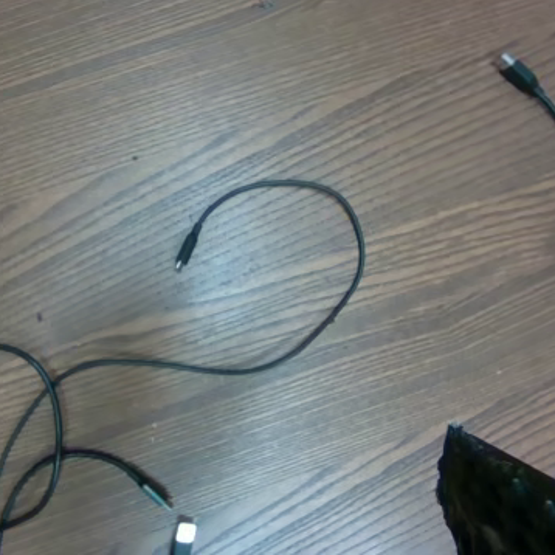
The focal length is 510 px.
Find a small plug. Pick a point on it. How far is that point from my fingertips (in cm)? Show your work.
Where the fingertips would meet: at (198, 455), depth ≈ 9.5 cm
Small plug: at (513, 68), depth ≈ 42.6 cm
Ahead = object depth − fingertip depth = 42.6 − 9.5 = 33.1 cm
Right of the fingertips ≈ 26.6 cm
Down from the fingertips ≈ -21.1 cm
Distance = √(ahead² + right² + down²) = √(33.1² + 26.6² + (-21.1)²) = 47.4 cm
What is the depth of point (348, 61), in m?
0.423
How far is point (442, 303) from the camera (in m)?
0.417
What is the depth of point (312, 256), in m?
0.413
